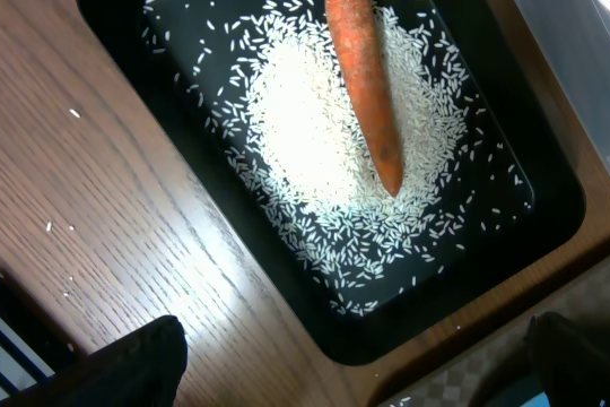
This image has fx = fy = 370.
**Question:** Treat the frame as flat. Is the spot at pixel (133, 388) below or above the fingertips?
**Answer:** Below

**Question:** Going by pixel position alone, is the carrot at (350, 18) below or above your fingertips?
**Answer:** Above

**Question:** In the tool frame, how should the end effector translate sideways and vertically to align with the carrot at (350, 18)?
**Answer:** 0.2 cm to the left, 7.5 cm up

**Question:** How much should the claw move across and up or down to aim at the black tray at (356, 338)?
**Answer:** 0.1 cm to the right, 12.2 cm down

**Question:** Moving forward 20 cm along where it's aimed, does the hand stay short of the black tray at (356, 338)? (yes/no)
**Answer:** No

